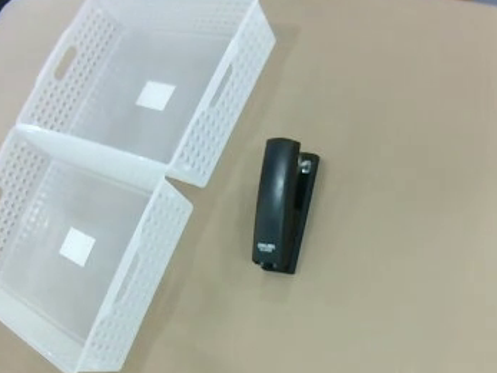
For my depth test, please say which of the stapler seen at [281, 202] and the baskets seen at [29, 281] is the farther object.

The baskets.

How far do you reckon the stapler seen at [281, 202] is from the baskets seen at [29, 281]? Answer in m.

0.370m.

